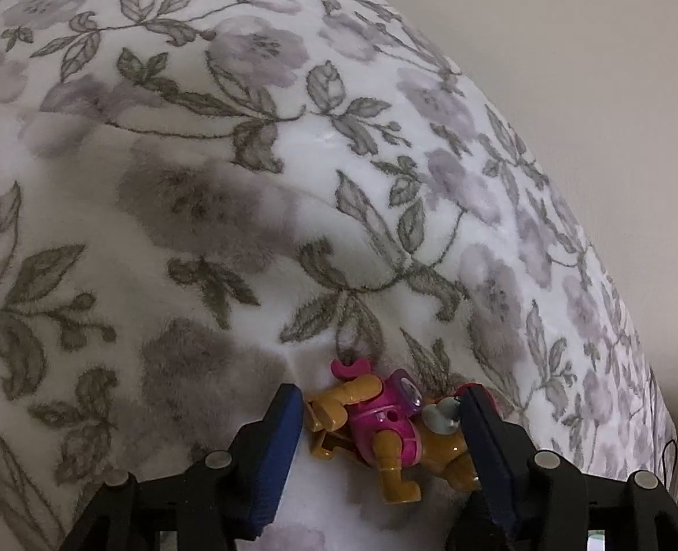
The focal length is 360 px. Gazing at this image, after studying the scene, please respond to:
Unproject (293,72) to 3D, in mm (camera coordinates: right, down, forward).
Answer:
(-29, -116, 179)

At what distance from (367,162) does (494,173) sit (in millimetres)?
120

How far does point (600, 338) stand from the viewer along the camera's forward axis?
25.4 cm

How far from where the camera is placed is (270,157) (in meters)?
0.153

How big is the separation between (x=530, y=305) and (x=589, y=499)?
176mm

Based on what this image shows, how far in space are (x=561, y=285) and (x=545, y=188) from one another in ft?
0.323

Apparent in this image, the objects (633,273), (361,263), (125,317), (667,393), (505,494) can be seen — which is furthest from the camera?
(667,393)

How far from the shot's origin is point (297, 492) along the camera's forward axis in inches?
4.35

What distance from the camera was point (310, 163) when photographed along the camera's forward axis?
0.162 meters

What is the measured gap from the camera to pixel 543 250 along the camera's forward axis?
0.241m

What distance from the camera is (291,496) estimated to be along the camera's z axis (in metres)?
0.109

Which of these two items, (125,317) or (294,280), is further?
(294,280)

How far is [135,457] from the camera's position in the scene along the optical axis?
0.297 feet

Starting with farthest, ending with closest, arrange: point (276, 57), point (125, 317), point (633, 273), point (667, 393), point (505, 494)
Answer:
point (667, 393) → point (633, 273) → point (276, 57) → point (125, 317) → point (505, 494)

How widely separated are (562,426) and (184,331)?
0.767ft

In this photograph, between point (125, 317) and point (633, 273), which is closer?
point (125, 317)

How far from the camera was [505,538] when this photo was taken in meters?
0.088

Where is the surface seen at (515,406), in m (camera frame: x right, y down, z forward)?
(0.099, 0.073, 0.173)

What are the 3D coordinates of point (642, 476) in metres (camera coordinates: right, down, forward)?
(0.070, 0.046, 0.050)

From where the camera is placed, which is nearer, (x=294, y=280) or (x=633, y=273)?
(x=294, y=280)

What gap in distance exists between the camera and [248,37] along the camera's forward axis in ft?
0.570

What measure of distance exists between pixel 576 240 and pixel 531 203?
0.257ft
